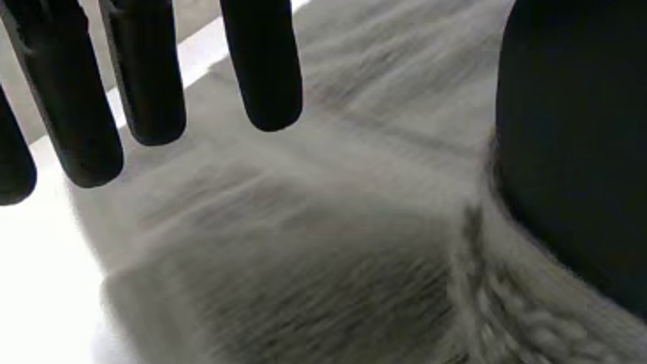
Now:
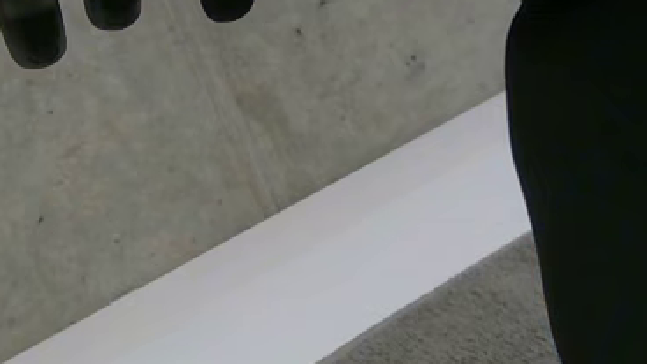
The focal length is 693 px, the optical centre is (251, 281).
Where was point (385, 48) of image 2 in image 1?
out of view
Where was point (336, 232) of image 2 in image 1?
out of view
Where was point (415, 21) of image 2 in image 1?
out of view
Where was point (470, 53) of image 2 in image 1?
out of view
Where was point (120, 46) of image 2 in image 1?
out of view
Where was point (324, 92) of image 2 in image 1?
out of view
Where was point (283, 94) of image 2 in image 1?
out of view
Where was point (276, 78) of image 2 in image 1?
out of view
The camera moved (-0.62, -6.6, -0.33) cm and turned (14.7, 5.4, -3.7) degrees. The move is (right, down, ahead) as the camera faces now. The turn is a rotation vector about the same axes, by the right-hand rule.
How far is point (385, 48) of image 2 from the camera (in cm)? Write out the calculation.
In image 1: out of view, so can't triangulate
Estimated depth ~ 72.2 cm
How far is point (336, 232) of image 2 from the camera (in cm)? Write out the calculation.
In image 1: out of view, so can't triangulate
Estimated depth ~ 58.3 cm
